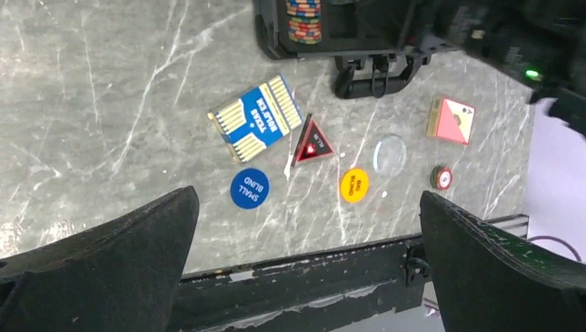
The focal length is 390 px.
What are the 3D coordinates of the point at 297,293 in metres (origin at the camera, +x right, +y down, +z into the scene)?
(0.007, 0.172, 0.537)

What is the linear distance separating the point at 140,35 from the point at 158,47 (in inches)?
0.76

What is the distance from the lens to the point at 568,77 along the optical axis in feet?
0.900

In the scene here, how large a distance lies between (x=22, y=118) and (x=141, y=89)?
10.1 centimetres

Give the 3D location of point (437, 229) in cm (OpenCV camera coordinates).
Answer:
(4.7, 2.1, 12.5)

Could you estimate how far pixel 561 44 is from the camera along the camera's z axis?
10.70 inches

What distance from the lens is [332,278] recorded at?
565 mm

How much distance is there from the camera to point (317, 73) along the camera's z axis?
49.6 centimetres

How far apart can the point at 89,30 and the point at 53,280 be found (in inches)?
13.91

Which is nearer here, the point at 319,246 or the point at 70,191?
the point at 70,191

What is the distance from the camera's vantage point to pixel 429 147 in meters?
0.628

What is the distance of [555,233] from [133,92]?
2.751 feet

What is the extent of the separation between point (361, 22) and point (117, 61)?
246mm

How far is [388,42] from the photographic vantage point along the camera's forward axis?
0.387 meters

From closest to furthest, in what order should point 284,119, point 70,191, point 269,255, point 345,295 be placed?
1. point 70,191
2. point 284,119
3. point 269,255
4. point 345,295

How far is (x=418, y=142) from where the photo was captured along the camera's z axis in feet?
2.010

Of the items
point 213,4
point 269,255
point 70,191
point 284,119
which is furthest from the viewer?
point 269,255

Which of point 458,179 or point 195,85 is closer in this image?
point 195,85

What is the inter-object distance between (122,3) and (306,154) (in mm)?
258

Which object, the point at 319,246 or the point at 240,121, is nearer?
the point at 240,121

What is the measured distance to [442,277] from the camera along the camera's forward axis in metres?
0.119

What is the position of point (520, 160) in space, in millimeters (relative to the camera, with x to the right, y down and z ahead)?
(477, -11, 785)

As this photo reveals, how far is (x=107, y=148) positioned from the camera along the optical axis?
0.390 m
